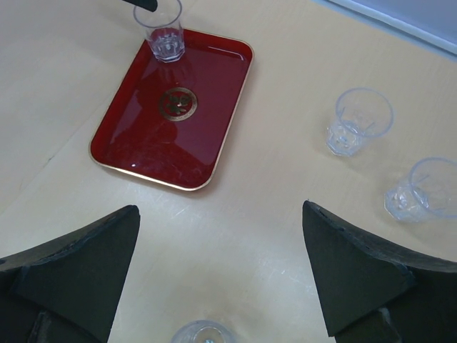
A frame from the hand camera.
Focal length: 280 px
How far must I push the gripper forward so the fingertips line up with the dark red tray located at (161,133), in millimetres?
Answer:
about 203 millimetres
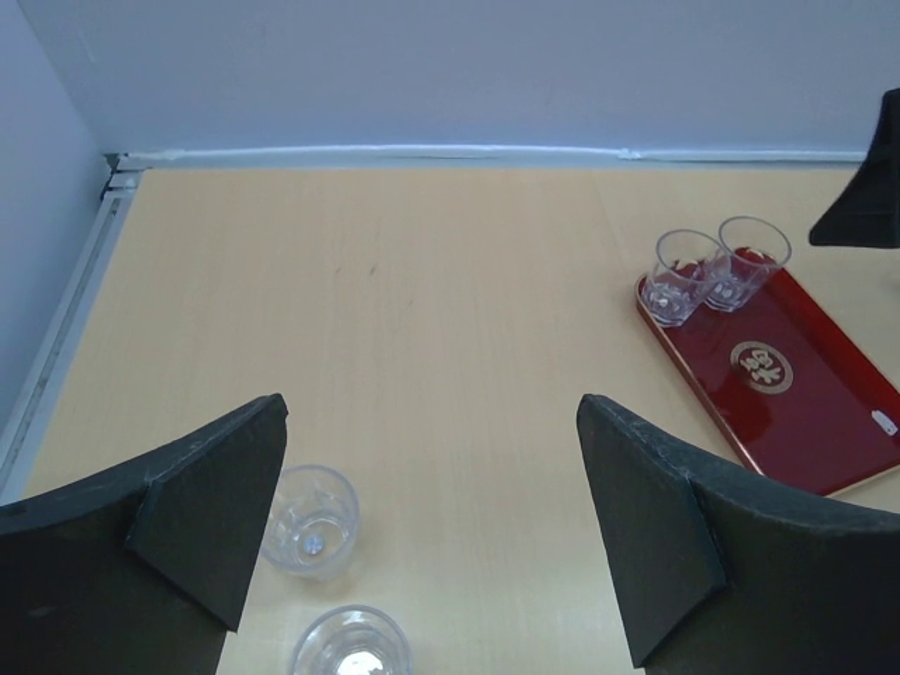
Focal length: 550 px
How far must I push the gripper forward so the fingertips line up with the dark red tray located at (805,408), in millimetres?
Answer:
about 170 millimetres
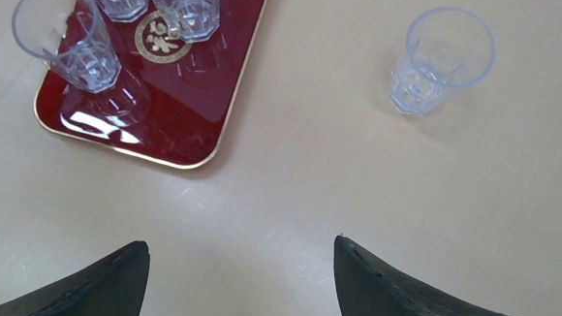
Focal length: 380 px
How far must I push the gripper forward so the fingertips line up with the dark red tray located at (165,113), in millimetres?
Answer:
about 193 millimetres
